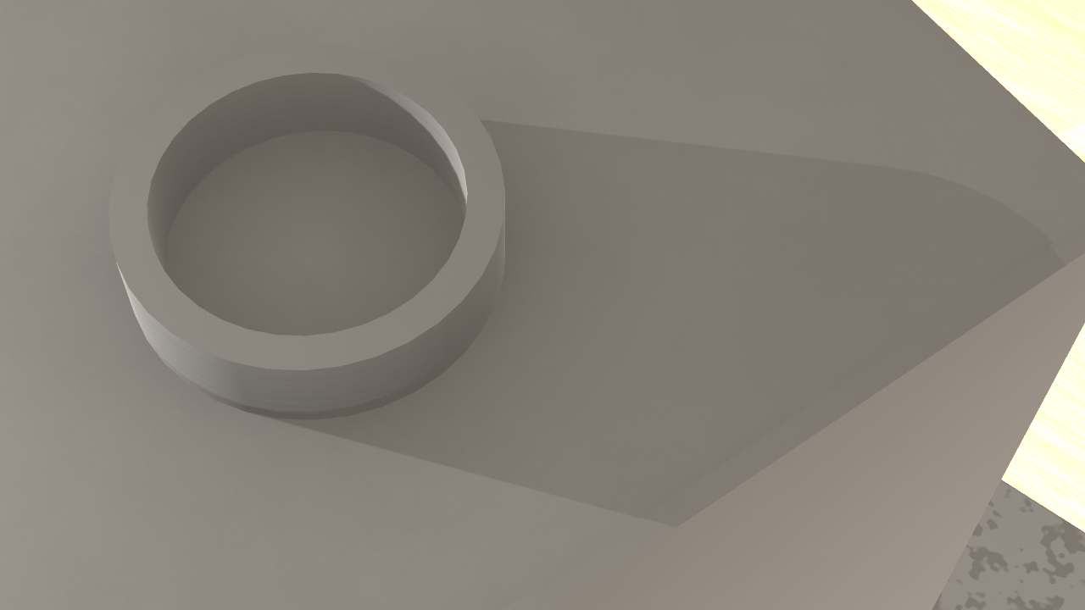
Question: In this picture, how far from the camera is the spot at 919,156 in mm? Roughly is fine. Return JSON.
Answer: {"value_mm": 464}

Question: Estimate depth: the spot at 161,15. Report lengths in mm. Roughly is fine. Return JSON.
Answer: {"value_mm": 485}

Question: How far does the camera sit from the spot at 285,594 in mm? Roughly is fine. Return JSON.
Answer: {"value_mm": 399}

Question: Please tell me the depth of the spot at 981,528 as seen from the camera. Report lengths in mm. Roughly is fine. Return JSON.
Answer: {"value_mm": 764}

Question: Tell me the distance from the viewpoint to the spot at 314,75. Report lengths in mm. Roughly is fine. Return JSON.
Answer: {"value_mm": 446}

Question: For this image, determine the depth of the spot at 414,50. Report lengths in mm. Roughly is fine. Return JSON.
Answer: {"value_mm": 480}

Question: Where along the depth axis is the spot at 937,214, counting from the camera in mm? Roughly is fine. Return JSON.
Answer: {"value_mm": 454}

